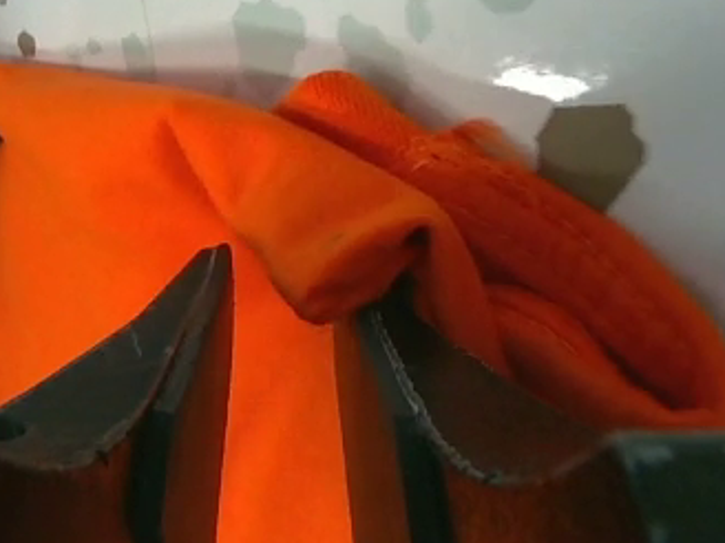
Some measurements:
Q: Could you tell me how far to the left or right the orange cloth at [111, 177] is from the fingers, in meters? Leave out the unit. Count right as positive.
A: -0.039
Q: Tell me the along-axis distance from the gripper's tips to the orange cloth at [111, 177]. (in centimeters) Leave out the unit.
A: 4.0
